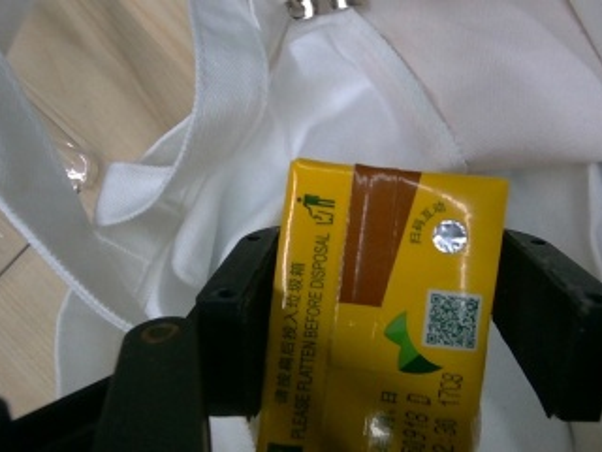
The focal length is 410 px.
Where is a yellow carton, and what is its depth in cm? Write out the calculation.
Location: (392, 232)
Edge pixels: (274, 303), (487, 326)
Size in the image = √((487 − 274)² + (326 − 303)²) = 214 px
Real size ≈ 3.9 cm
Depth = focal length × real size / size in the image = 410 × 3.9 / 214 = 7.5 cm
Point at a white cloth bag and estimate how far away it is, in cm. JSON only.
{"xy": [465, 85], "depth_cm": 14.6}
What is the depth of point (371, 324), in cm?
8.1
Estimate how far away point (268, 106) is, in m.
0.148
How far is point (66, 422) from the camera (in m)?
0.061
